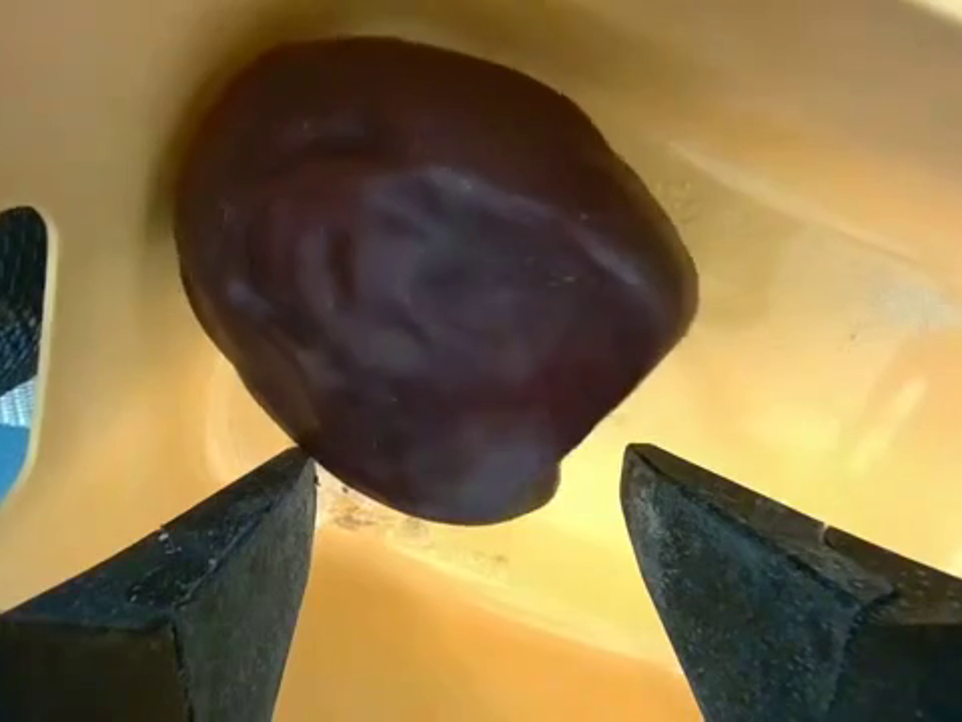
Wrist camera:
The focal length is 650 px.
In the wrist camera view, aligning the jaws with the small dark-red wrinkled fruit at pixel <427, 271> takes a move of 0.9 cm to the left and 3.7 cm up.
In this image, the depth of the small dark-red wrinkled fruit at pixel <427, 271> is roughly 8.8 cm.
